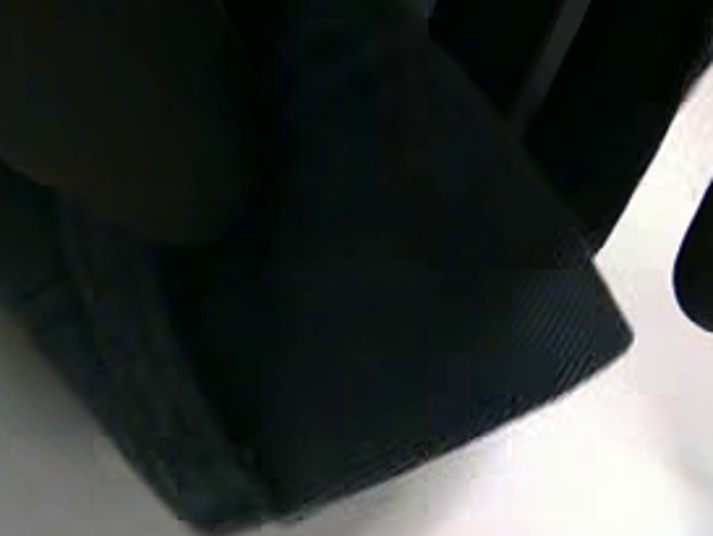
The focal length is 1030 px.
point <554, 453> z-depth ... 241 millimetres
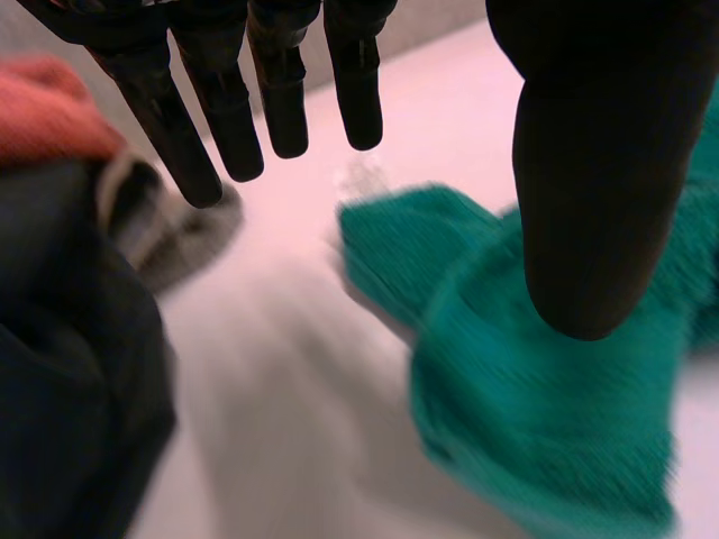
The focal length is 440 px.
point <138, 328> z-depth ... 226 millimetres
